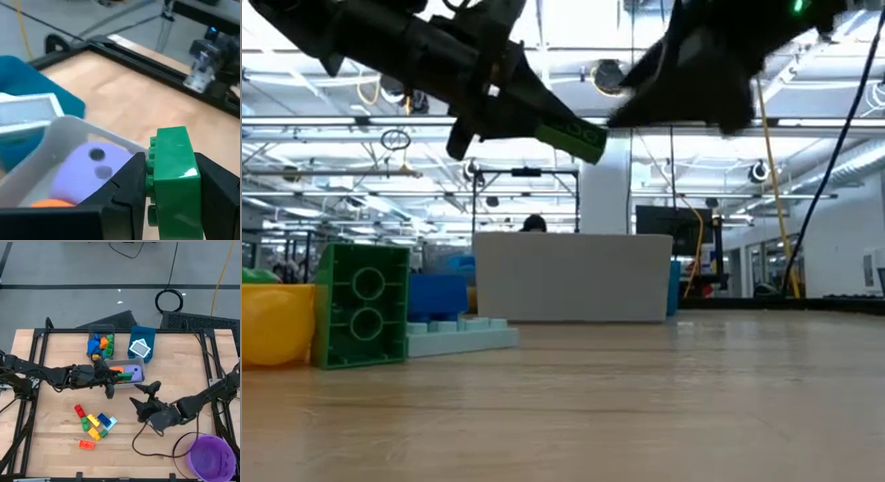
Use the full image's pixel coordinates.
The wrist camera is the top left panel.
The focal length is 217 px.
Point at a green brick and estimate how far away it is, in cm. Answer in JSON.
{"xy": [172, 169], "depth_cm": 8.5}
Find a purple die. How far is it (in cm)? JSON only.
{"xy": [91, 166], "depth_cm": 21.6}
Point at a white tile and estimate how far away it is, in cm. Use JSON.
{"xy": [21, 109], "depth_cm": 28.3}
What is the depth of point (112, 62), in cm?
57.8
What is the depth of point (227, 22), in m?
0.788
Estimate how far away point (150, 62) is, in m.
0.610
